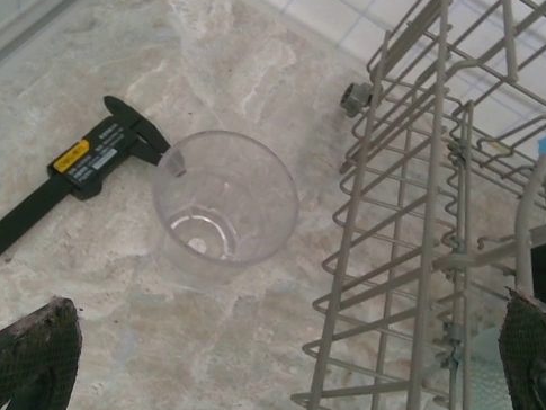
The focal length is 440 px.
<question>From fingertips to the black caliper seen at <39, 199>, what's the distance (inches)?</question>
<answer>roughly 9.6 in</answer>
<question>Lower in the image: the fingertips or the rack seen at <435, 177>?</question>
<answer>The fingertips.</answer>
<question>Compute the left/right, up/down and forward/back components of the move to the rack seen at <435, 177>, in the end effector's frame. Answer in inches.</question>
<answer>Right 2.7 in; down 1.1 in; forward 4.6 in.</answer>
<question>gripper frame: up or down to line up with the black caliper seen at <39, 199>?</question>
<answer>Down.</answer>
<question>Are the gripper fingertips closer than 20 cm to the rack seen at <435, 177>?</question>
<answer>Yes.</answer>
